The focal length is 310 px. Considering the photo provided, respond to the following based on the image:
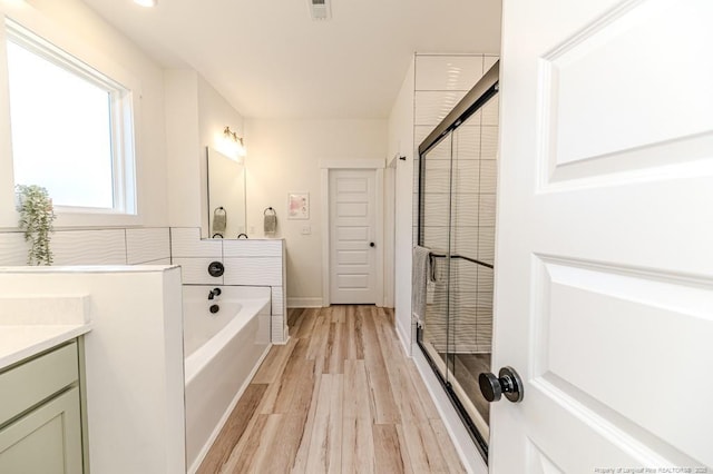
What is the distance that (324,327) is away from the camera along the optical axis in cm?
343

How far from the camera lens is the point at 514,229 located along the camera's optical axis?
614 mm

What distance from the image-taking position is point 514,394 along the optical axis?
1.97 feet

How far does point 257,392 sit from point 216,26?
2.54 meters

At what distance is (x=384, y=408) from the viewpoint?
1.94 meters

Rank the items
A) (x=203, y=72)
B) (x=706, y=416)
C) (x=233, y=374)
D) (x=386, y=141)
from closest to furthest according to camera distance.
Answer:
1. (x=706, y=416)
2. (x=233, y=374)
3. (x=203, y=72)
4. (x=386, y=141)

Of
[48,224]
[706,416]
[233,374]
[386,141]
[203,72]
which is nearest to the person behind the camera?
[706,416]

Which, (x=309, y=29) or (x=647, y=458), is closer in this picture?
(x=647, y=458)

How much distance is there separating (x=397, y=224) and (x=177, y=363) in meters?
2.62

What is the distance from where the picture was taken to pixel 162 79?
2.67 m

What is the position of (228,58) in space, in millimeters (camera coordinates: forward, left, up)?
(2535, 1052, 1474)

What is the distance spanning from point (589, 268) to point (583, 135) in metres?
0.20

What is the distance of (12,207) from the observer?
141cm

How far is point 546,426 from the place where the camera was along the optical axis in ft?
1.73

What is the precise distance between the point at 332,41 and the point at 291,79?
77 centimetres

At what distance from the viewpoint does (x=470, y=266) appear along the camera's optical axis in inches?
73.4

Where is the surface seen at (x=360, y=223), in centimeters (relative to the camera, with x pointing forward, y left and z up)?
(421, -5, 19)

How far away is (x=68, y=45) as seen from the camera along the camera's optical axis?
173 cm

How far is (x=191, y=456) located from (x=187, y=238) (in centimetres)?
185

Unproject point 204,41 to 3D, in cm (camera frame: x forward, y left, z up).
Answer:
(229, 113, 146)

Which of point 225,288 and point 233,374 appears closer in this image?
point 233,374

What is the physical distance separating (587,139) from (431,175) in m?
1.98

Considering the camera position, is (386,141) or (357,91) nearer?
(357,91)
